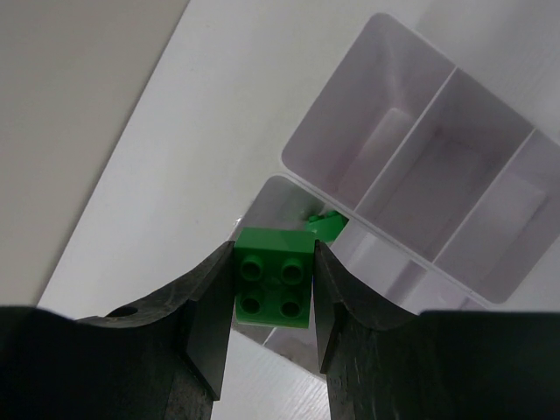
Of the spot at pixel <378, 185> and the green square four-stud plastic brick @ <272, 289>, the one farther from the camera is the spot at pixel <378, 185>.
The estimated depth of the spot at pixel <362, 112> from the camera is 248 millimetres.
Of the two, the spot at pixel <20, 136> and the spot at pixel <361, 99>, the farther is the spot at pixel <20, 136>.
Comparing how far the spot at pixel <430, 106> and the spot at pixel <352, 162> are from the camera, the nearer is the spot at pixel <430, 106>.
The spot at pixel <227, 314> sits 124 millimetres from the camera.
